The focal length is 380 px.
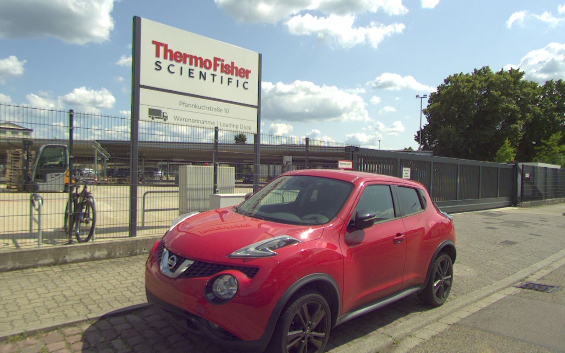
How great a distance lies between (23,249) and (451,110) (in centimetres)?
4126

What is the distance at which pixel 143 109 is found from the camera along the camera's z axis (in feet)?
23.9

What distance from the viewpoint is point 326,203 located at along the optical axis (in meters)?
5.06

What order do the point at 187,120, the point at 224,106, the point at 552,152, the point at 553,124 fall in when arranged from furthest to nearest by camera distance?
1. the point at 553,124
2. the point at 552,152
3. the point at 224,106
4. the point at 187,120

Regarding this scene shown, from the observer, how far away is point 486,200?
1735 centimetres

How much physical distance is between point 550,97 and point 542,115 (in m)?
2.28

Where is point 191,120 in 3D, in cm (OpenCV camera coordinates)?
(-195, -114, 799)

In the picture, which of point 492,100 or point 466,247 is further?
point 492,100

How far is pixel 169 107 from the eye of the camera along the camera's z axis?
7655mm

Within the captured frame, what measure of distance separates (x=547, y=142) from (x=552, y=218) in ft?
109

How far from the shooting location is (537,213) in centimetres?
1647

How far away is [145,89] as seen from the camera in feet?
23.9

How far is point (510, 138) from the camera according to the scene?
1564 inches

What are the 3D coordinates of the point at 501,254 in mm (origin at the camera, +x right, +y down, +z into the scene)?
(4324, 1487, 7863)

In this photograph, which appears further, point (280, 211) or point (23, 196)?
point (23, 196)

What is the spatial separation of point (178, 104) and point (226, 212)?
4.60m

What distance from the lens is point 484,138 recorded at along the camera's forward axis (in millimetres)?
40060

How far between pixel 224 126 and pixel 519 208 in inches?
638

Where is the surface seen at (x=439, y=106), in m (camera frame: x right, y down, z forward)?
(16.79, -7.32, 42.42)

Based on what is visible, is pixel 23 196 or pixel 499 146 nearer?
pixel 23 196

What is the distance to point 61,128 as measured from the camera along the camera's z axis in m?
5.14

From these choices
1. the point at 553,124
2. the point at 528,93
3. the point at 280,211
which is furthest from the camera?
the point at 553,124

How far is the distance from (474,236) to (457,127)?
109ft
